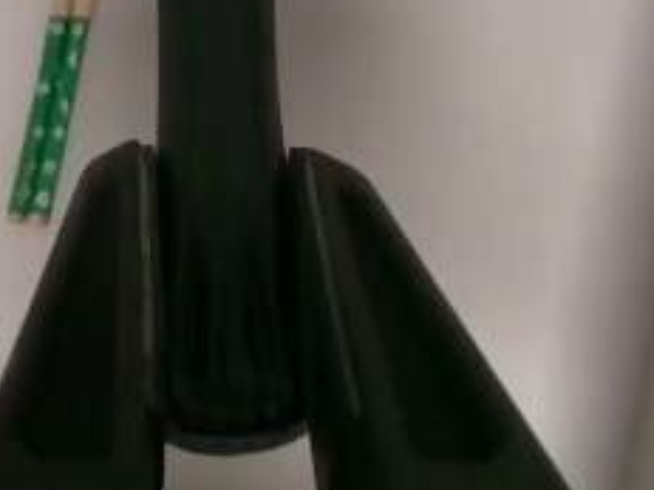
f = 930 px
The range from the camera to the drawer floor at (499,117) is 35 centimeters.
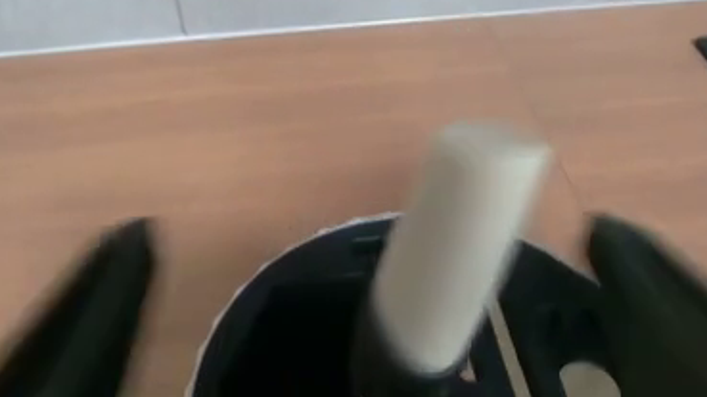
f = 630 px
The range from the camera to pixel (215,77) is 60 centimeters.
